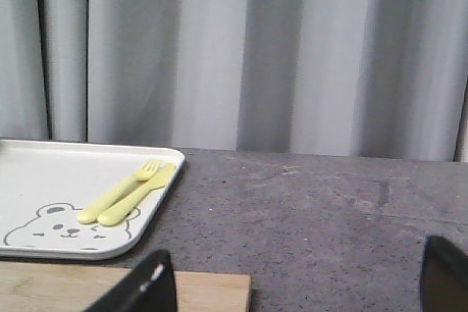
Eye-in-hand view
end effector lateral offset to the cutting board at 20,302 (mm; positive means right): -202
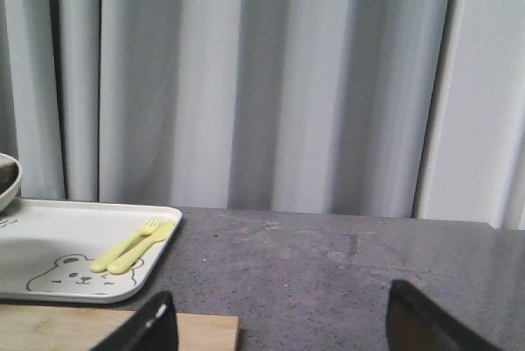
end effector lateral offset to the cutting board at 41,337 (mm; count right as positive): -206
